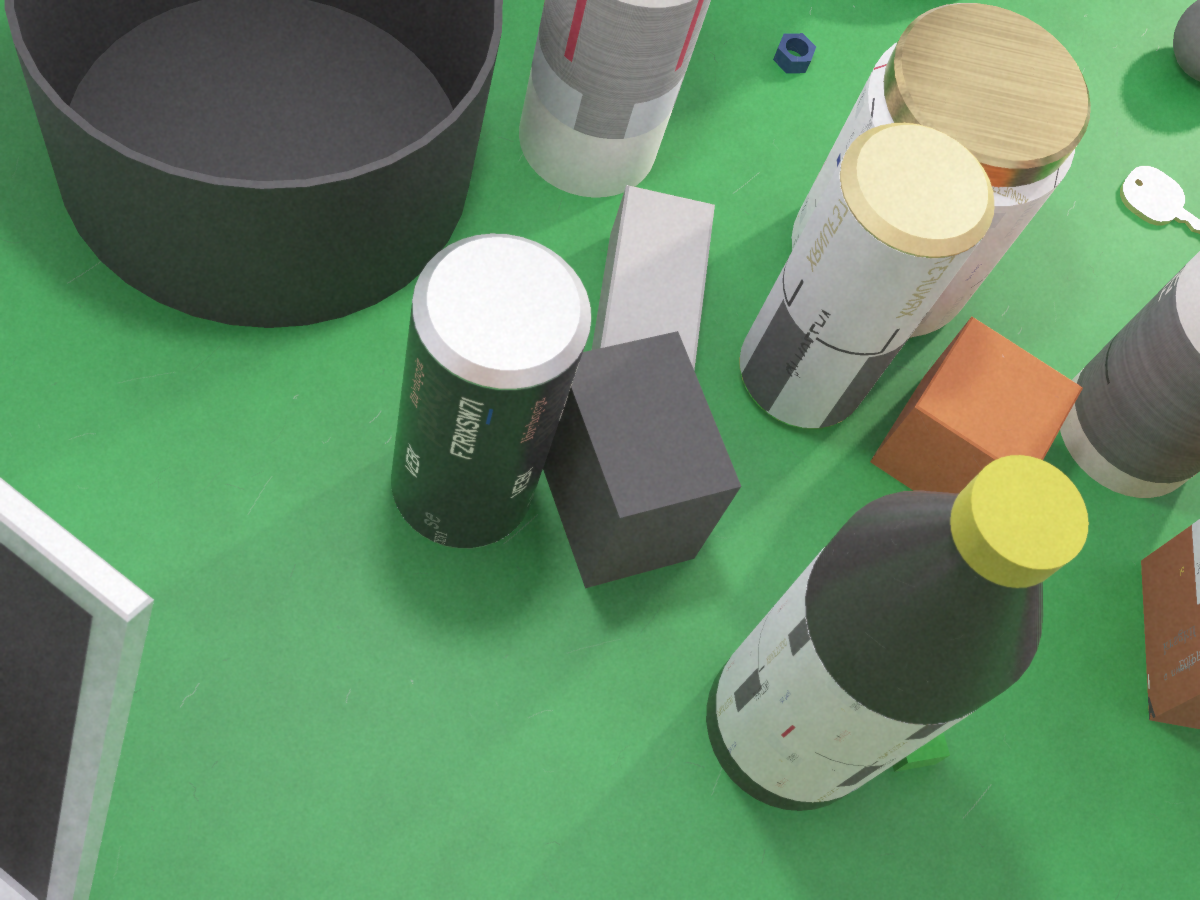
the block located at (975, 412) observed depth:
21.3 in
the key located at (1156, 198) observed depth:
26.1 in
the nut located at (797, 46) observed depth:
26.1 in
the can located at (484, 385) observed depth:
16.4 in
